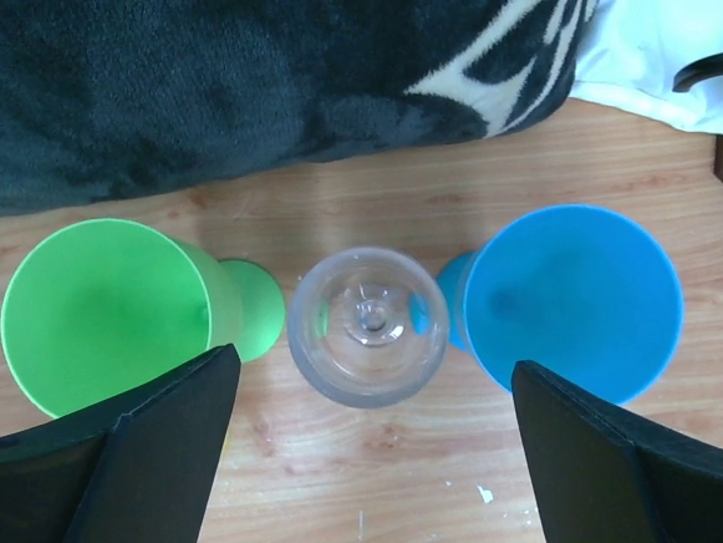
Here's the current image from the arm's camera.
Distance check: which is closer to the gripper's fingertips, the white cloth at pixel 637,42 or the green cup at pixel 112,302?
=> the green cup
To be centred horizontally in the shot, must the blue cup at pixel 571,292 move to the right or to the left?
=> left
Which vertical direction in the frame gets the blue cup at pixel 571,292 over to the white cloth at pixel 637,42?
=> up
